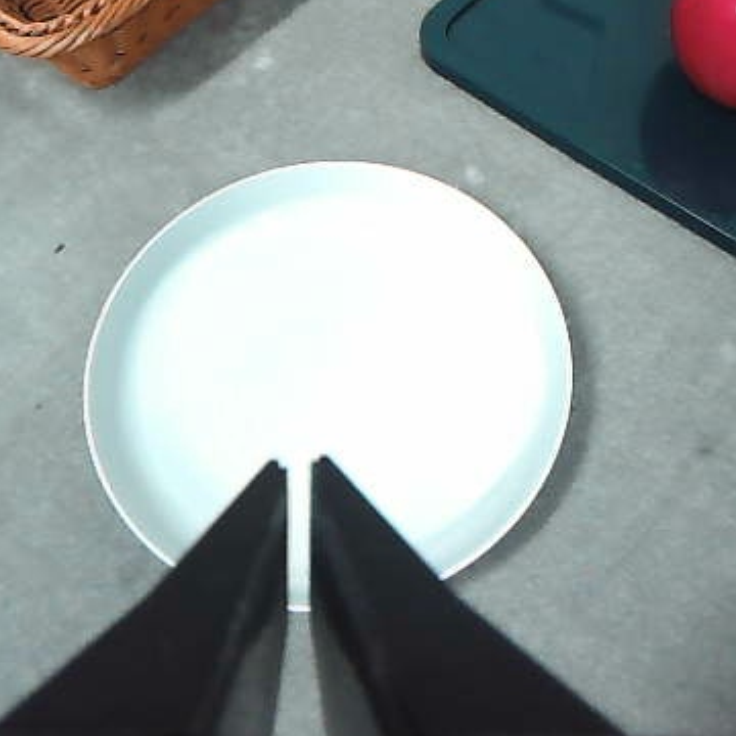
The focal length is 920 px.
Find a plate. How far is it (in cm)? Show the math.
Position in the image: (348, 311)
Edges: (89, 434), (565, 325)
Size in pixels = √((565 − 89)² + (434 − 325)²) = 488 px
True size ≈ 18.4 cm
Depth = focal length × true size / size in pixels = 920 × 18.4 / 488 = 34.7 cm
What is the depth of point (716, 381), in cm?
34.4
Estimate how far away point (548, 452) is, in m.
0.322
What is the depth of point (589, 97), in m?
0.414
